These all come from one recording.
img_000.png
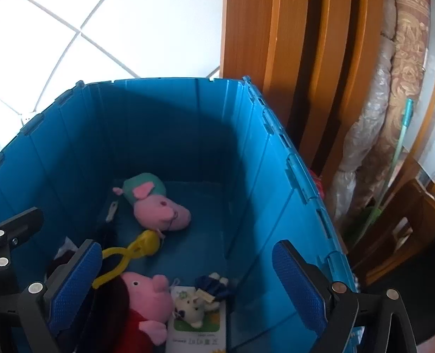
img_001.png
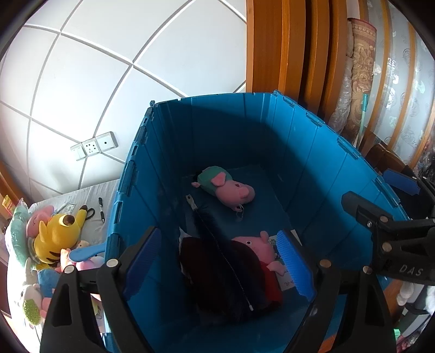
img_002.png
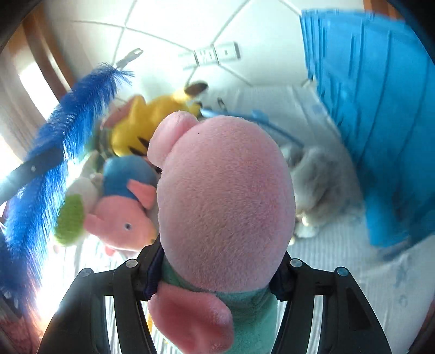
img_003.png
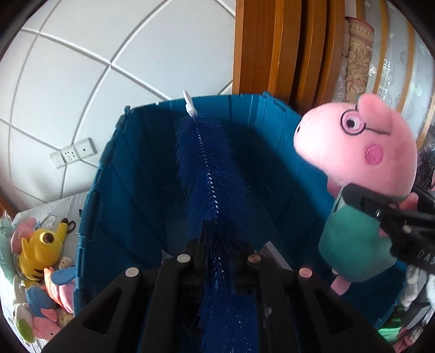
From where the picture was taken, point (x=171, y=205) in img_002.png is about 6.9 centimeters away.
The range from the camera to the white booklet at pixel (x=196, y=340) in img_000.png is 29.1 centimeters.
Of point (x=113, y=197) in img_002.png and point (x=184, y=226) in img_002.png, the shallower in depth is point (x=184, y=226) in img_002.png.
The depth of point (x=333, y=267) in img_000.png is 12.8 centimeters.
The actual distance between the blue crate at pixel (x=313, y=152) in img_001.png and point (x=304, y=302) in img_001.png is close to 36.3 centimeters.
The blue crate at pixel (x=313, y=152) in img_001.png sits 34.0 centimeters from the camera.
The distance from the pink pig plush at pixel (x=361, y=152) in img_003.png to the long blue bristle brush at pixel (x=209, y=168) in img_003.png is 11.9 centimeters.
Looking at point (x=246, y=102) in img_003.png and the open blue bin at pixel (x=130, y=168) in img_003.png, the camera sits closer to the open blue bin at pixel (x=130, y=168) in img_003.png.
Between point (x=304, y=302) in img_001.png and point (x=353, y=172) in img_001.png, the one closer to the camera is point (x=353, y=172) in img_001.png.
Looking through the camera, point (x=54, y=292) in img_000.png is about 5.7 centimeters away.
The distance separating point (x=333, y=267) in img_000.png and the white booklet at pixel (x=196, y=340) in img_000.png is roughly 28.8 centimeters.
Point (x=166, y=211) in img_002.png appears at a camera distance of 7.0 centimeters.
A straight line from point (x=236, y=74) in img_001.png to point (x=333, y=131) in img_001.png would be 46.7 centimeters long.
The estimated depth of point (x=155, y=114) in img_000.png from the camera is 47.6 centimeters.
